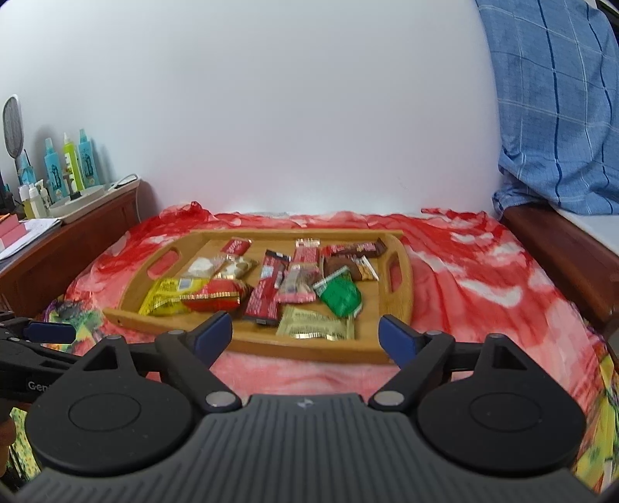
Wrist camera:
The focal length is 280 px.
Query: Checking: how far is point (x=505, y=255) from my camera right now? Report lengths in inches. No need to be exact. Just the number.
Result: 16
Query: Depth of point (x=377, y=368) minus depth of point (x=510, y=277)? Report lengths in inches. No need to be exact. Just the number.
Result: -4
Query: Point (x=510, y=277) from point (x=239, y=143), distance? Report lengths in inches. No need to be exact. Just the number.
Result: 25
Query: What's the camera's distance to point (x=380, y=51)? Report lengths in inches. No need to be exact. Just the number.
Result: 20
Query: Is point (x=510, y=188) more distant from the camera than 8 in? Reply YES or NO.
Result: YES
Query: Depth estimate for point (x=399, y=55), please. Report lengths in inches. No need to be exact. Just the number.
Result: 20
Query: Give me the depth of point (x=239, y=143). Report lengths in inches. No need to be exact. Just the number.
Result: 26
